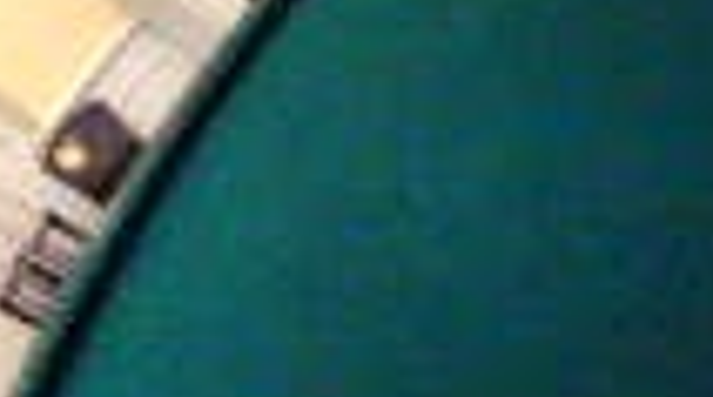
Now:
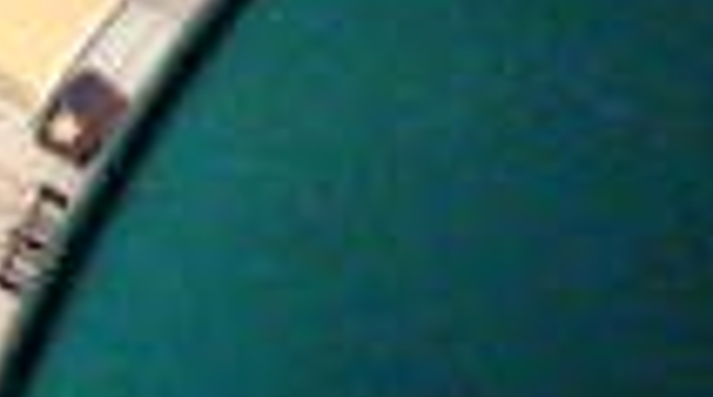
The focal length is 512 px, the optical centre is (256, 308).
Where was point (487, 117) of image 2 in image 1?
[496, 165]
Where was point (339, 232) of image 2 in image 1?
[359, 269]
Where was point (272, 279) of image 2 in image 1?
[294, 311]
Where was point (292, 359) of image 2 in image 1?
[316, 387]
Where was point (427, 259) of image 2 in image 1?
[442, 295]
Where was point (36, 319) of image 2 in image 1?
[56, 355]
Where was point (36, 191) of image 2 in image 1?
[43, 218]
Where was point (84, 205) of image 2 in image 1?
[103, 247]
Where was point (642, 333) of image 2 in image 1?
[636, 360]
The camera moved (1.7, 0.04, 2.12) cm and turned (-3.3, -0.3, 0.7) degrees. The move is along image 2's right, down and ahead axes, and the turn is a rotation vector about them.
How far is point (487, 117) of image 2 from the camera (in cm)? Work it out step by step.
In image 1: (496, 165)
Lens distortion: too large to triangulate
Depth ≈ 24.0 cm
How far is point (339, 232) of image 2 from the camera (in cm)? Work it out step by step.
In image 1: (359, 269)
Lens distortion: small
Without the rotation = (359, 269) rotated by (3.3, 0.3, -0.7) degrees = (362, 238)
Disparity in x = 362 − 339 = 23 px
Pixels from centre = 362 − 256 = 106 px
Depth = (focal length × move right − pixels from centre × move ahead) ÷ disparity = (512 × 1.7 − 106 × 2.12) ÷ 23 = (870.4 − 224.72) ÷ 23 = 645.68 ÷ 23 = 28.1 cm
